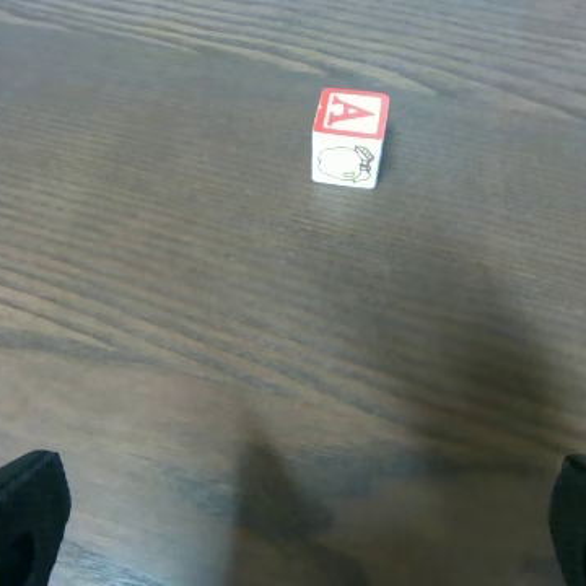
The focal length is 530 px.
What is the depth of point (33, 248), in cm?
23.1
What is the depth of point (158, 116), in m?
0.27
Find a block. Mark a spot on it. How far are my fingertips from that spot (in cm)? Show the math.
Where the fingertips would meet: at (299, 481), depth: about 9.5 cm
Block: at (350, 127), depth: about 22.4 cm
Forward = object depth - fingertip depth = 22.4 - 9.5 = 12.9 cm
Right of the fingertips: about 2.0 cm
Down from the fingertips: about -10.4 cm
Total distance = sqrt(forward^2 + right^2 + down^2) = sqrt(12.9^2 + 2.0^2 + (-10.4)^2) = 16.7 cm
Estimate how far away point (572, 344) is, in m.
0.20
